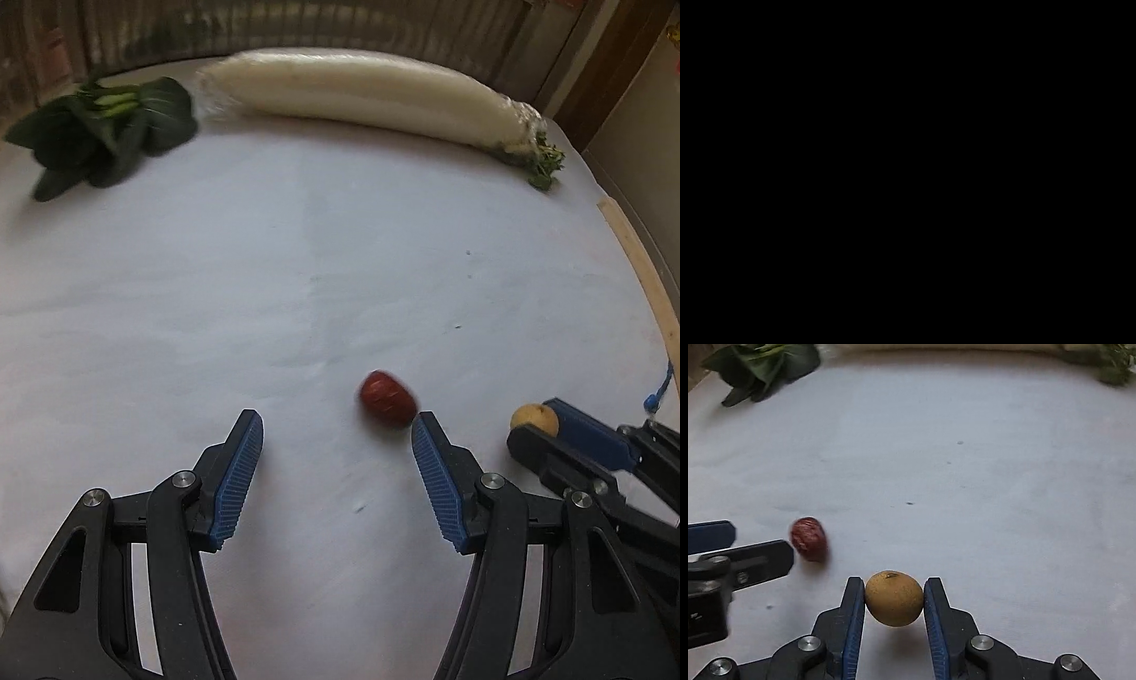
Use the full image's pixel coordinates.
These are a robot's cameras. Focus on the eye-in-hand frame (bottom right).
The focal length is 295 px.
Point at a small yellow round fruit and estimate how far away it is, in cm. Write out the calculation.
Pixel: (893, 597)
Edge pixels: (894, 570), (894, 627)
Size in pixels = 627 - 570 = 57 px
Physical size ~ 2.3 cm
Distance = focal length * physical size / size in pixels = 295 * 2.3 / 57 = 11.9 cm
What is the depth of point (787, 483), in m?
0.21
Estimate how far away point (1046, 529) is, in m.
0.14
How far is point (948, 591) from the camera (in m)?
0.14
